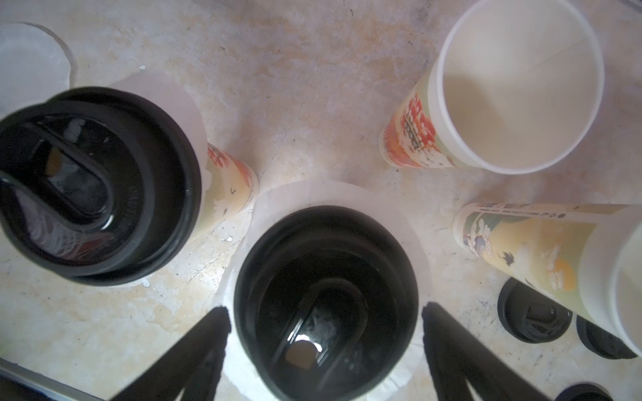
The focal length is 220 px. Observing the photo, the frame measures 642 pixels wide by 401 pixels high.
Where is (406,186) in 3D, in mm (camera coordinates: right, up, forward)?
(108, 13, 289)

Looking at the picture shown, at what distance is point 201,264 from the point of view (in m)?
0.29

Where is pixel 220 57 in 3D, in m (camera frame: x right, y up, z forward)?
(-0.126, 0.160, 0.275)

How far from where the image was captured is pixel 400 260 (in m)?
0.10

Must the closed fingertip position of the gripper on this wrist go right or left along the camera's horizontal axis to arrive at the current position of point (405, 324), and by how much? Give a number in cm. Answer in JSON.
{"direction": "right", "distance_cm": 3.7}

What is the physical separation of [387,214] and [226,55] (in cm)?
27.9

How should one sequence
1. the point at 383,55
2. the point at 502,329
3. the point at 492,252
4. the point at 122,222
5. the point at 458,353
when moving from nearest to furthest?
1. the point at 458,353
2. the point at 122,222
3. the point at 492,252
4. the point at 383,55
5. the point at 502,329

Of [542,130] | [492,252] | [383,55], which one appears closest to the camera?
[542,130]

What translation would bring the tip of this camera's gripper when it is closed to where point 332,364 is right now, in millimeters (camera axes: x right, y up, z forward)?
(4, -18, 4)

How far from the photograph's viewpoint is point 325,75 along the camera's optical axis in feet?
0.92

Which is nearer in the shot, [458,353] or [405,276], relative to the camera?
[458,353]

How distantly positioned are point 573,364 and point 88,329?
0.65 metres

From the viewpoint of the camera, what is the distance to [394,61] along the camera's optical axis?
0.925 ft

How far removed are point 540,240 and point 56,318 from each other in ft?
1.73

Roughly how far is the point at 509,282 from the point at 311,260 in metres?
0.33

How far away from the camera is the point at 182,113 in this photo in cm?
11.7

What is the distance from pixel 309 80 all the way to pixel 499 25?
7.74 inches

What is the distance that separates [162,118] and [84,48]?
0.30 metres

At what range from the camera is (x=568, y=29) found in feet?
0.40

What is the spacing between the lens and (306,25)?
277 mm

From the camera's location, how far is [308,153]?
11.17 inches

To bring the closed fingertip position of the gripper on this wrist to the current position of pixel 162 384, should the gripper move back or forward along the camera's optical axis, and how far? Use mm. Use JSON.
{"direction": "back", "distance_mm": 35}

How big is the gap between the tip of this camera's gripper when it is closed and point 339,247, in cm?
3.1

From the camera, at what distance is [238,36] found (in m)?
0.28

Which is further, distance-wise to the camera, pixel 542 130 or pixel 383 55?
pixel 383 55

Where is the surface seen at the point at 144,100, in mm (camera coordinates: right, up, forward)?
(-85, 43, 107)

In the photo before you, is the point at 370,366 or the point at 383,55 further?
the point at 383,55
